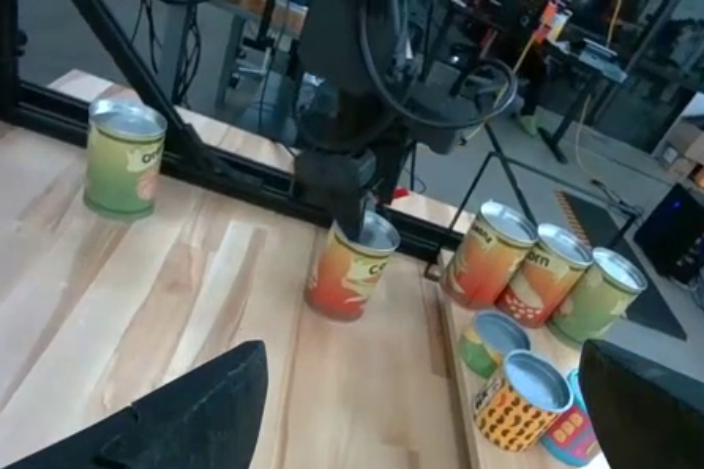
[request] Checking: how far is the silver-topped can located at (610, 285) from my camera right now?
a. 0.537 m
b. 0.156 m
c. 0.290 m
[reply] a. 0.537 m
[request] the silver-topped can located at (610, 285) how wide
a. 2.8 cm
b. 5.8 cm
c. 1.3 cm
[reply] b. 5.8 cm
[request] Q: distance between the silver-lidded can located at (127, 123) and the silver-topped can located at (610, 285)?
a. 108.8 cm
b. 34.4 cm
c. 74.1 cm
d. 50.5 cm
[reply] d. 50.5 cm
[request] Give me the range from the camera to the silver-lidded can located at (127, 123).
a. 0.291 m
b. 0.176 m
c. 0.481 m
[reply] c. 0.481 m
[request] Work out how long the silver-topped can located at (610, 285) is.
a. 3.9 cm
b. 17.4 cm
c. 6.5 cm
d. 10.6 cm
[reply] d. 10.6 cm
